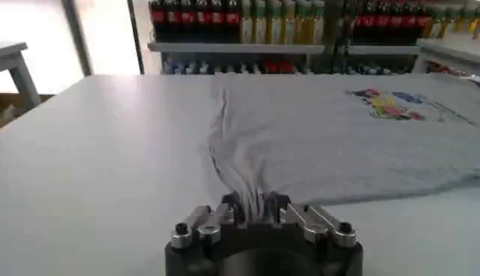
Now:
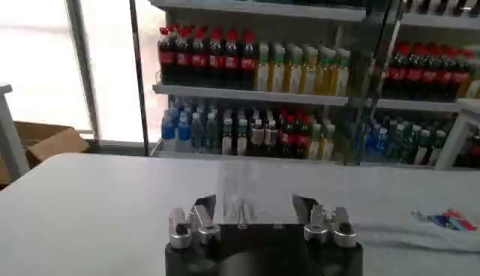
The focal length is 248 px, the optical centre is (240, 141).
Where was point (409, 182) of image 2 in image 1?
[348, 81]
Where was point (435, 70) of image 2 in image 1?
[400, 16]
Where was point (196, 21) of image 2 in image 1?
out of view
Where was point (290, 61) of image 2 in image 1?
[271, 14]
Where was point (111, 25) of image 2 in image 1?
out of view
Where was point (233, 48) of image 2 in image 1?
[218, 4]
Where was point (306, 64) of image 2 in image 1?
[285, 16]
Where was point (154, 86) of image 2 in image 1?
[149, 44]
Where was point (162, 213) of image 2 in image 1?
[175, 96]
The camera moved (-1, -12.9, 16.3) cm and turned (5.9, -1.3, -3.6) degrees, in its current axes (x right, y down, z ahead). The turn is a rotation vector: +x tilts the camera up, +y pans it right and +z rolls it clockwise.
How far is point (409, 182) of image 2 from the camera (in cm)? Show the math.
Match in image 1: (348, 81)
Lens distortion: small
Without the rotation = (348, 81) rotated by (-5.9, 1.3, 3.6) degrees = (355, 114)
Shift in y = 114 - 182 = -68 px
Pixels from centre = 114 - 141 = -27 px
Depth = (focal length × move down - pixels from centre × move ahead) / shift = (248 × (-12.9) - (-27) × 16.3) / (-68) = (-3199.2 - (-440.1)) / (-68) = -2759.1 / (-68) = 40.6 cm
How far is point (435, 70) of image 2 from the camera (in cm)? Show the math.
Match in image 1: (400, 16)
Lens distortion: small
Without the rotation = (400, 16) rotated by (-5.9, 1.3, 3.6) degrees = (408, 55)
Shift in x = 408 - 435 = -27 px
Pixels from centre = 408 - 240 = 168 px
Depth = (focal length × move right - pixels from centre × move ahead) / shift = (248 × (-1) - 168 × 16.3) / (-27) = (-248 - 2738.4) / (-27) = -2986.4 / (-27) = 110.6 cm
